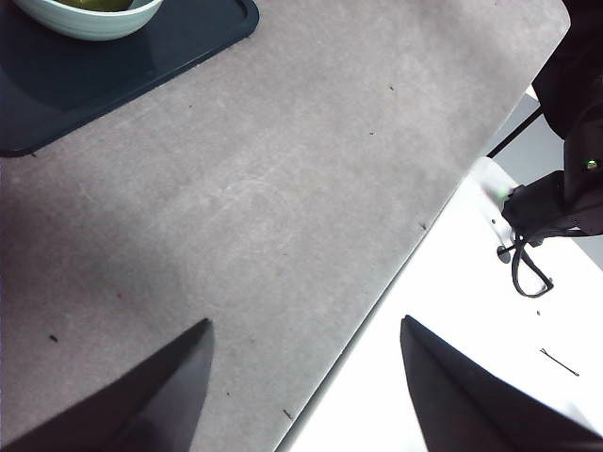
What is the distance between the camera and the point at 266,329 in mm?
322

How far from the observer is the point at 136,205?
1.010 feet

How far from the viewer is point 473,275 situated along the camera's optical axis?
0.44m

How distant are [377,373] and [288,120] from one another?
0.24 meters

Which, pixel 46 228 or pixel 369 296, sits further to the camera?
pixel 369 296

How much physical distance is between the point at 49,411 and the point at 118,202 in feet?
0.45

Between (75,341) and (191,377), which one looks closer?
(191,377)

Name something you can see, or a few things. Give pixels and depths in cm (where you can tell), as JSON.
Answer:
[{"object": "pale green bowl", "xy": [89, 18], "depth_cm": 28.0}, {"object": "cable", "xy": [516, 268]}, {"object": "dark tray", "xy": [112, 72], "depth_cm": 32.9}, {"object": "white floor", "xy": [527, 376], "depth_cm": 42.3}]

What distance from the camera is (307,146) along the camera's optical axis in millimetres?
397

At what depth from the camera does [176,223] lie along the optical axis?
0.32 meters

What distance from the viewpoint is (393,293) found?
0.39 m

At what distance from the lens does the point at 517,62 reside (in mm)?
619

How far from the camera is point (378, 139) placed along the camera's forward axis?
442mm

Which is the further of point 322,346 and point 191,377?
point 322,346

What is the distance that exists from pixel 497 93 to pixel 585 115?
15.8cm

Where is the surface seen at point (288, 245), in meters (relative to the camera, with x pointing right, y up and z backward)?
(-0.016, -0.016, -0.353)

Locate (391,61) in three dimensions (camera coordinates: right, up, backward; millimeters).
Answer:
(95, 190, -493)

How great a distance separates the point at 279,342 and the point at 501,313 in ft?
0.81
